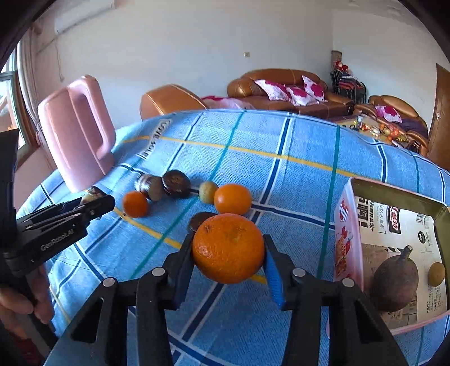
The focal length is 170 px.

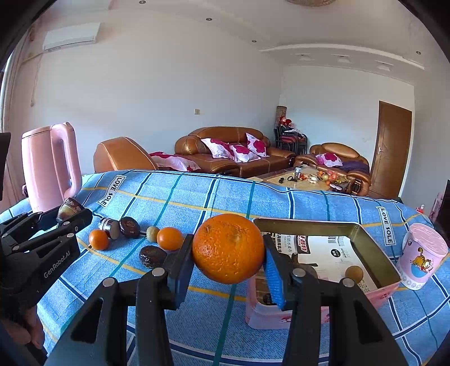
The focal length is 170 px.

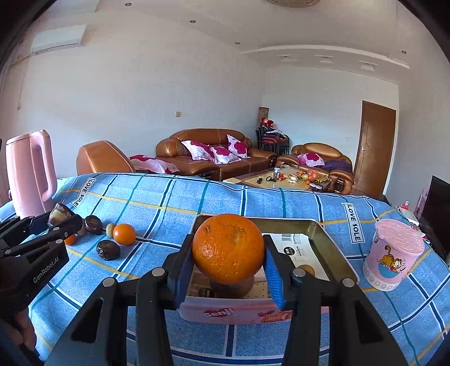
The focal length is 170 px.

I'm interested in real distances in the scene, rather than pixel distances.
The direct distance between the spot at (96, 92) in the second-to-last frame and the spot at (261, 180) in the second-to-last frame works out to 221.0cm.
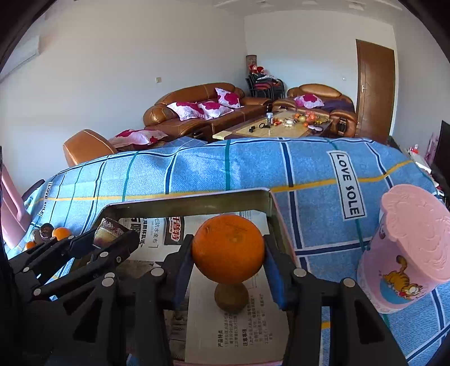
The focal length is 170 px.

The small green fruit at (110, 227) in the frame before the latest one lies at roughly 23.9cm from the camera.
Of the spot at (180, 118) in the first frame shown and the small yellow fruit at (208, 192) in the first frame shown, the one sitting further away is the spot at (180, 118) in the first frame shown.
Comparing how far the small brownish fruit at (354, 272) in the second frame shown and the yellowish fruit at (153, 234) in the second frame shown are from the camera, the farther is the yellowish fruit.
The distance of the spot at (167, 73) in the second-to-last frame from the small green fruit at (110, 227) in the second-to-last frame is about 272.4cm.
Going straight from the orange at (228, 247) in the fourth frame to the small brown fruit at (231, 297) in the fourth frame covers 5.2cm.
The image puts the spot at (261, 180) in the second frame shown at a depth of 158.9cm.
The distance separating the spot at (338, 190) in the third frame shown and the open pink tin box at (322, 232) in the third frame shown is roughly 294.6cm.
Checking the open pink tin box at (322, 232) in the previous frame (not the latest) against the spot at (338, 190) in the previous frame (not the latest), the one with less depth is the open pink tin box at (322, 232) in the previous frame (not the latest).
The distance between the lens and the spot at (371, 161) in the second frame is 278.9cm.
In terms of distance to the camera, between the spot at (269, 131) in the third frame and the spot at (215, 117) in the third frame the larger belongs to the spot at (269, 131) in the third frame.
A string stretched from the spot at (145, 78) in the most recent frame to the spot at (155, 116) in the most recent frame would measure 69.1cm.
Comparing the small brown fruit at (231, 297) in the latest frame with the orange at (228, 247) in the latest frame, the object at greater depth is the small brown fruit.
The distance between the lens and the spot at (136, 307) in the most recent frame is 4.9cm.
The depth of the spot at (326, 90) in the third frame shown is 302.7cm.
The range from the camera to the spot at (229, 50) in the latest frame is 274.4cm.
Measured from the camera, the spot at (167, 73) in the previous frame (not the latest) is 204.8cm away.
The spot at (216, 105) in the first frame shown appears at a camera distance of 114.5cm.
